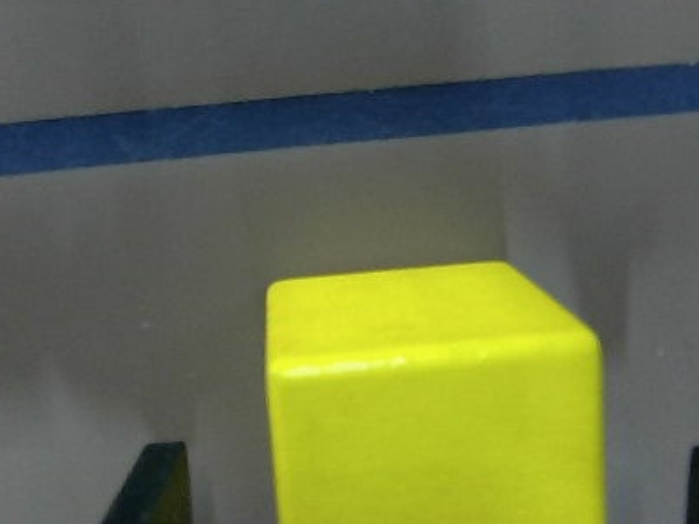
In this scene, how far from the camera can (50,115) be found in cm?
15.3

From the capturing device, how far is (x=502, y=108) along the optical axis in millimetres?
161

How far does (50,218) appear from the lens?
157 millimetres

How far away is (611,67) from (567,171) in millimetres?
23

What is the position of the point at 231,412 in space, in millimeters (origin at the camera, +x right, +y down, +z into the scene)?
(-24, 30, 168)

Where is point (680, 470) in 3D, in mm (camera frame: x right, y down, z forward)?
(72, 45, 181)

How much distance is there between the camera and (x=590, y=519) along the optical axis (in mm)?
126

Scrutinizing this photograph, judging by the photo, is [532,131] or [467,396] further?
[532,131]

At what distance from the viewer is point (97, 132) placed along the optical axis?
6.07 inches

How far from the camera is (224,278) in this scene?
0.533 ft

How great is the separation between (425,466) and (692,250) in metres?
0.09

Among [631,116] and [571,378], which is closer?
[571,378]

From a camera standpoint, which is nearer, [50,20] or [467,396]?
[467,396]

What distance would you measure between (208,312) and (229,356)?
0.033 feet

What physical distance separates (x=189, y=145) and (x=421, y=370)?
0.07 meters

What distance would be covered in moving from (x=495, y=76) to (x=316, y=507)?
8.8cm

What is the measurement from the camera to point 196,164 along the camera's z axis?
15.7 centimetres

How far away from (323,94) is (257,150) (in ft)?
0.06

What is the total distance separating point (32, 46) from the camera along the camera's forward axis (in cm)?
15.0

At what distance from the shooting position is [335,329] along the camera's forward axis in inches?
5.08

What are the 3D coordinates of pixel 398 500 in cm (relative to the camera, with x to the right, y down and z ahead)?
(0.7, 3.5, 12.2)
